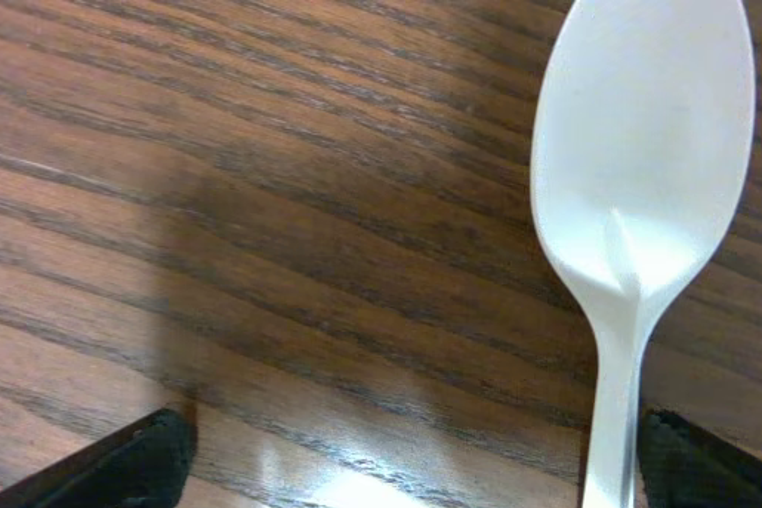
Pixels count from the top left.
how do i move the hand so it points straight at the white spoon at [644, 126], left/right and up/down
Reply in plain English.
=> It needs 40 millimeters to the right and 58 millimeters up.
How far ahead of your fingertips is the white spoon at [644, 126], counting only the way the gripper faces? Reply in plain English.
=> Roughly 12 millimeters ahead of the tips.
